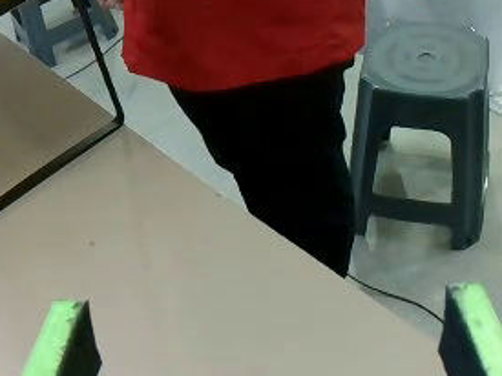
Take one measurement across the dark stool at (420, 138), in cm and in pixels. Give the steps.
Actual size ≈ 43.2 cm
Edges: (413, 221), (432, 24)
Size in pixels = √((432 - 413)² + (221 - 24)²) = 198 px
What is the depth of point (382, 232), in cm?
146.3
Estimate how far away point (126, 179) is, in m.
0.522
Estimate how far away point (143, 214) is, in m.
0.492
